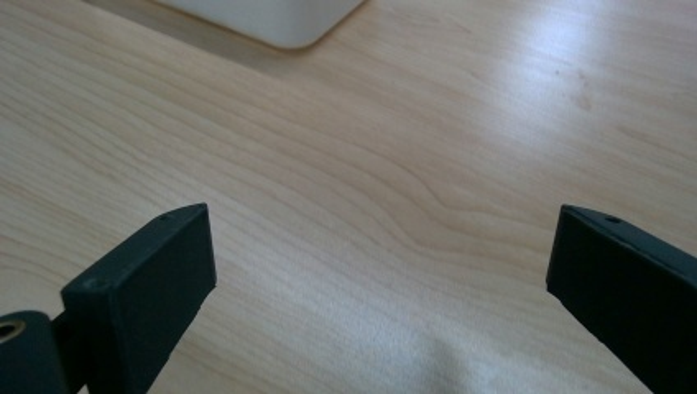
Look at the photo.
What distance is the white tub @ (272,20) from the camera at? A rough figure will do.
about 8 in

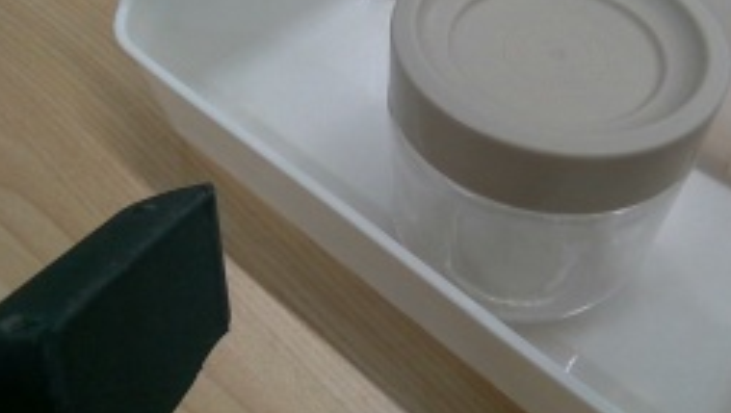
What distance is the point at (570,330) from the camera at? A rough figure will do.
about 8 in

